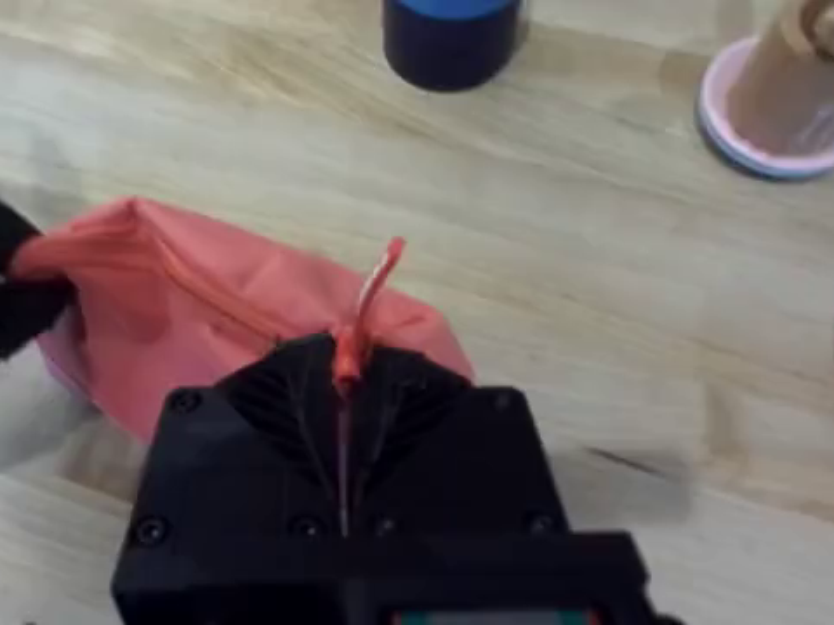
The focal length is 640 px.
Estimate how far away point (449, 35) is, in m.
0.317
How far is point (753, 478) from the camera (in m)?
0.283
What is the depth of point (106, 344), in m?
0.271
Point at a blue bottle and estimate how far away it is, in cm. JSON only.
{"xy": [450, 26], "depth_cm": 31.1}
